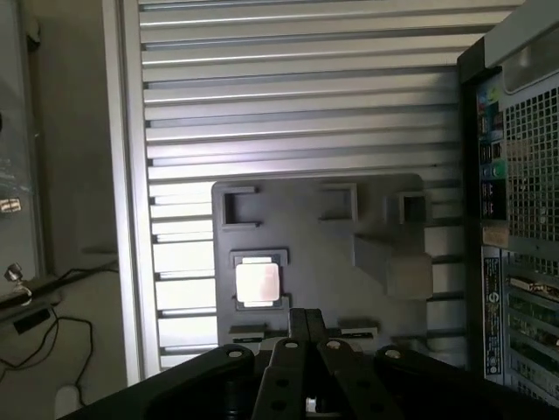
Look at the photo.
Operator: What's the additional depth of the spot at (89, 17) compared with the spot at (252, 217)? Roughly is fine.
Robot: 80 centimeters.
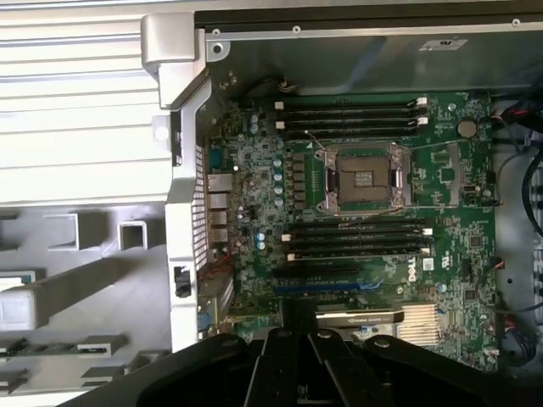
Operator: What's the additional depth of the spot at (36, 273) compared with the spot at (165, 19)? Roughly is fine.
Robot: 15 centimeters.
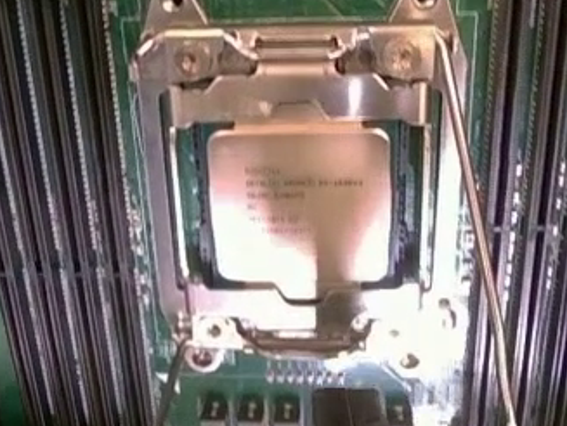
Operator: What's the additional depth of the spot at (420, 322) compared with the spot at (462, 26)? Roughly is fine.
Robot: 3 centimeters.
